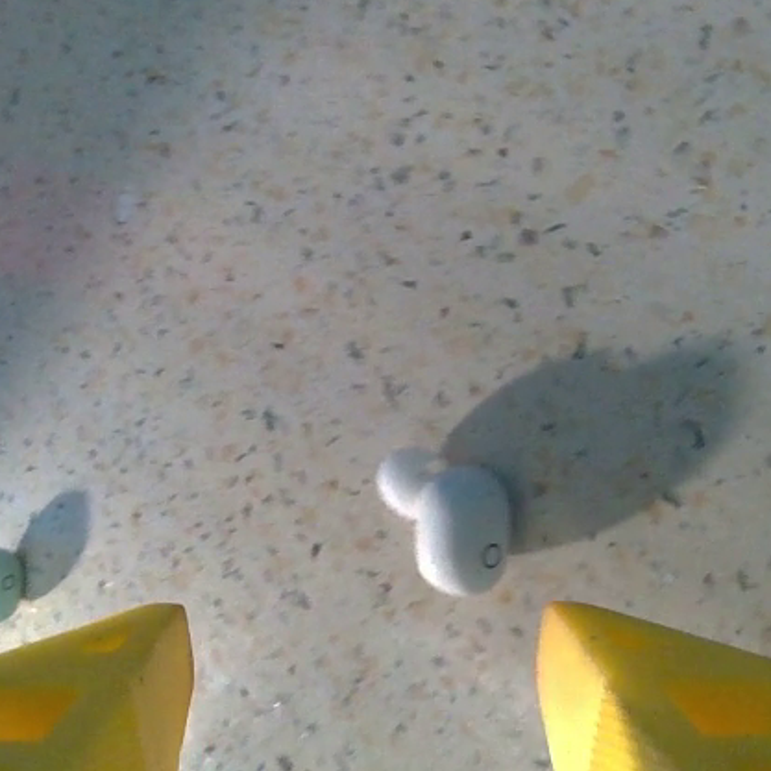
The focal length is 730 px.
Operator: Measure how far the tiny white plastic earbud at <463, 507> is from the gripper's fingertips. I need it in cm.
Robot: 3.7
